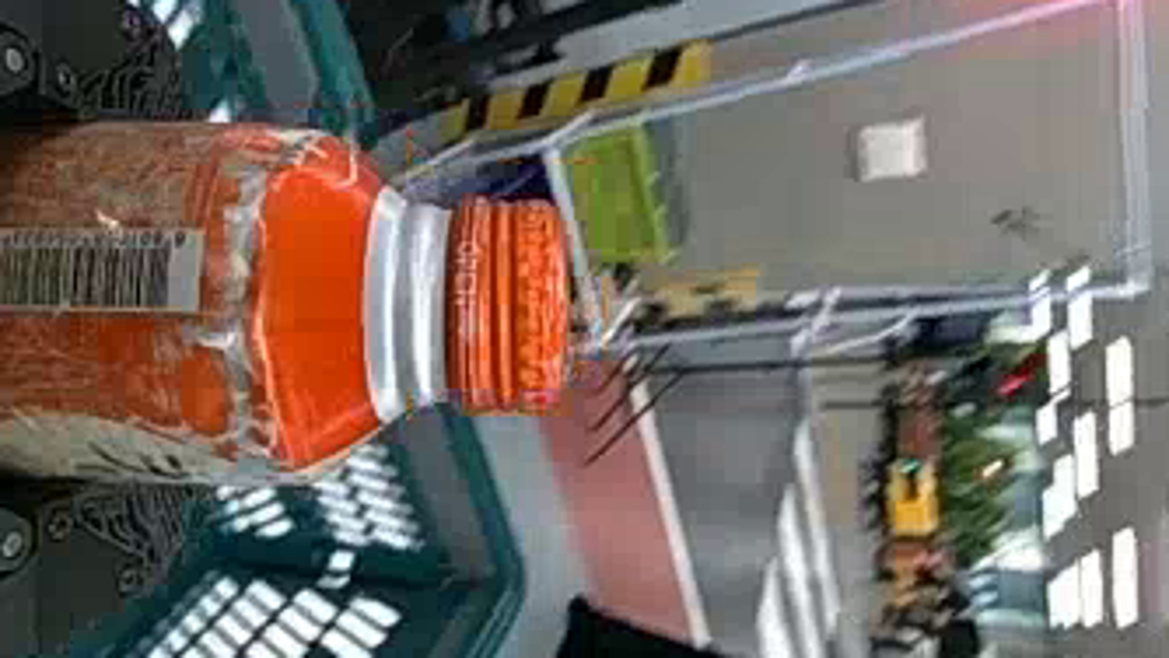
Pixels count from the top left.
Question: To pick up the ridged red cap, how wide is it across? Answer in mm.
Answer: 22 mm

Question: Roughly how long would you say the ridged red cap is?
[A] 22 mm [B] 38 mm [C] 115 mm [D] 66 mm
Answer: B

